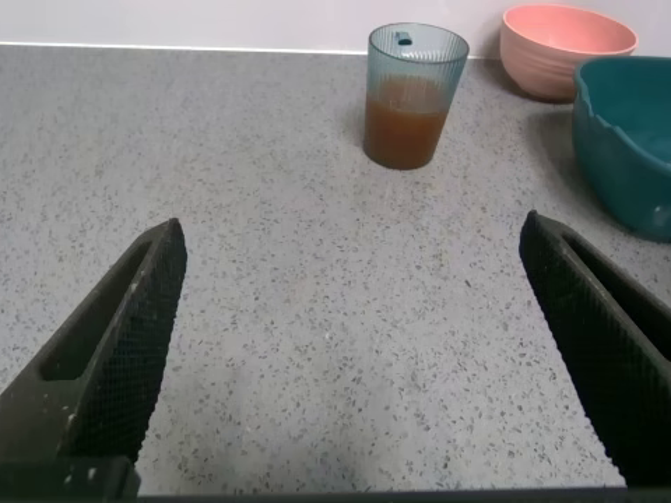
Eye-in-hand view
spatial distance the cup at column 417, row 95 to the surface at column 572, row 158 (m)	0.202
spatial distance the surface at column 390, row 375 to the surface at column 474, row 116 (m)	0.352
spatial distance the surface at column 578, row 150 to the surface at column 304, row 222 (m)	0.268
spatial distance the surface at column 624, row 76 to the surface at column 23, row 429 (m)	0.554
the cup at column 417, row 95 range from camera (m)	0.377
